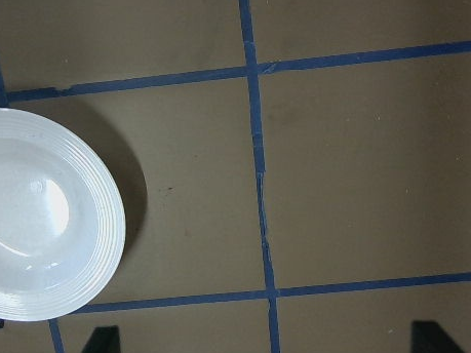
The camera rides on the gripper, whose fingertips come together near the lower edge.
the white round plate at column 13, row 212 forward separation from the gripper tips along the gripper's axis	13.0 inches.
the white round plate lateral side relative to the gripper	Left.
